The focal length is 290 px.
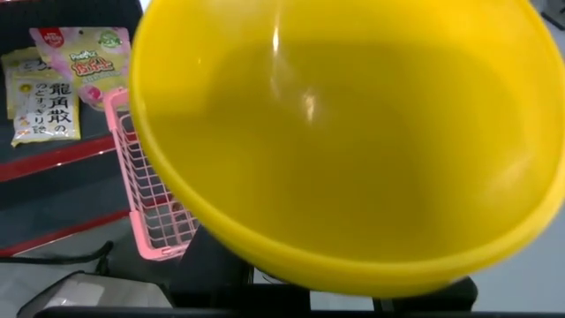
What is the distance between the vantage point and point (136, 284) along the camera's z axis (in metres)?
0.85

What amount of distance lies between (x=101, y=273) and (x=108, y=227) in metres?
0.16

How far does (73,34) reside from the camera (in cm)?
56.7

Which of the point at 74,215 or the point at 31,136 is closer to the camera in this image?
the point at 31,136

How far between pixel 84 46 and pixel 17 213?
0.73m

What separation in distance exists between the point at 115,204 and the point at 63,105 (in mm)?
456

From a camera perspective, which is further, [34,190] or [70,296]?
[34,190]

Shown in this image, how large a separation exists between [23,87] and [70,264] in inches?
25.10

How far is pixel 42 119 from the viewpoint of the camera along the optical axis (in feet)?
2.14

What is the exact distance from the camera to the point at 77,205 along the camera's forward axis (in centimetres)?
100.0

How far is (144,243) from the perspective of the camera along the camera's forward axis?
0.43m

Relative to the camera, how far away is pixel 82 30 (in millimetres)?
568

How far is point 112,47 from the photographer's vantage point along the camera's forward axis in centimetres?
58.7

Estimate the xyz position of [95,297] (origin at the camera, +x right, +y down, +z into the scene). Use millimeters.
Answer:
(-517, 378, 805)

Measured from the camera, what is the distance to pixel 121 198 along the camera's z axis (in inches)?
40.54

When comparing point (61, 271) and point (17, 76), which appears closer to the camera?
point (17, 76)

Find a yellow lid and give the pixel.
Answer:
(354, 140)

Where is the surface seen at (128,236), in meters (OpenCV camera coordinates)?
(-0.561, 0.274, 1.058)
